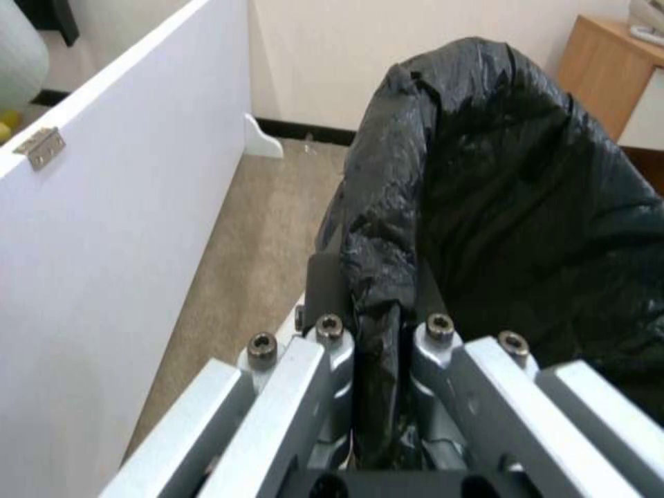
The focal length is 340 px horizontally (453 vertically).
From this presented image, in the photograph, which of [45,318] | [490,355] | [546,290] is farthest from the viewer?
[45,318]

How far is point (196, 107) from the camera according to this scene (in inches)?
29.50

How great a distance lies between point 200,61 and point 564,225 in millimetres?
770

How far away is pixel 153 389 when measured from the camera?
64.6 cm

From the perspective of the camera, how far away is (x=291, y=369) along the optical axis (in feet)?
0.272

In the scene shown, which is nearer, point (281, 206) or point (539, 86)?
point (539, 86)

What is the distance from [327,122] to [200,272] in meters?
0.650

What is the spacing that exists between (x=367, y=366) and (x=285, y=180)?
1.038 metres

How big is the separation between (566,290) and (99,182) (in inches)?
20.76

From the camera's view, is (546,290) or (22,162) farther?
(22,162)

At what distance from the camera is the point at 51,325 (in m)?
0.393

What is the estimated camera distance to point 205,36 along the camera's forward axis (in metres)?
0.768

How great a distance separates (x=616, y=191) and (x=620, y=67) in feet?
3.223

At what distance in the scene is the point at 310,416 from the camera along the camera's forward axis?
82 millimetres

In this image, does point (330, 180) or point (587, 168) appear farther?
point (330, 180)

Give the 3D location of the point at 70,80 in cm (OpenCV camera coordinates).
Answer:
(-94.2, -45.8, 120.9)

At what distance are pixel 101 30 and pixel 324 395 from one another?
1419 millimetres

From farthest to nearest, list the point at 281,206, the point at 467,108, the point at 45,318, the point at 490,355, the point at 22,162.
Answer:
the point at 281,206
the point at 45,318
the point at 22,162
the point at 467,108
the point at 490,355

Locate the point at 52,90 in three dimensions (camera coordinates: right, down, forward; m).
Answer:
(-1.028, -0.440, 1.232)

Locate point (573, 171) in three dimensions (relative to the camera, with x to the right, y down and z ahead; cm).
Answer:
(12.6, -3.1, 17.6)

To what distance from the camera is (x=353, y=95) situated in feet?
3.931

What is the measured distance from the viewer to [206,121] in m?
0.816

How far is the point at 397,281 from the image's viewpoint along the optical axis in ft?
0.355
